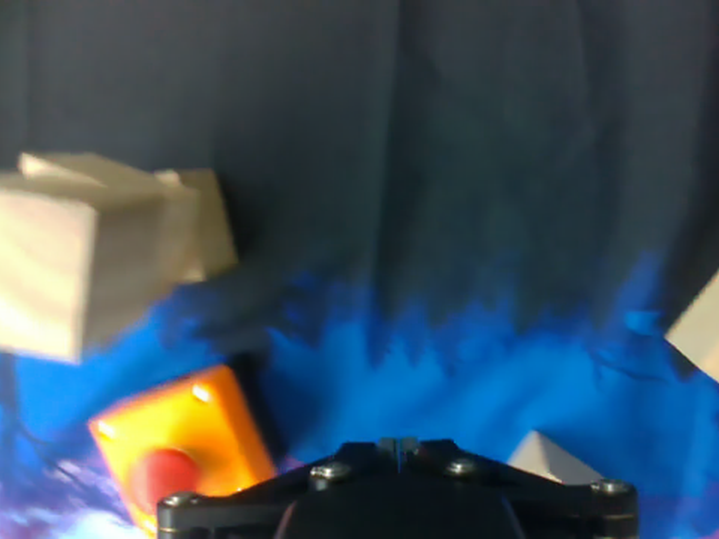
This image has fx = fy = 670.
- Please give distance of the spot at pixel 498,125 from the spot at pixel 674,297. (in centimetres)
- about 14.8cm
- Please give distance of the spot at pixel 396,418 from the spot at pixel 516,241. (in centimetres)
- about 13.4cm
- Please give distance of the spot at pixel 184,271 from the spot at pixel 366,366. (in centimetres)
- about 12.7cm
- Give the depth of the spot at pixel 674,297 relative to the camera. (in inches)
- about 15.5in
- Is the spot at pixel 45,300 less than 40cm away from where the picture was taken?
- yes
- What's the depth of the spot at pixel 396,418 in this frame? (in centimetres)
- about 42.8cm
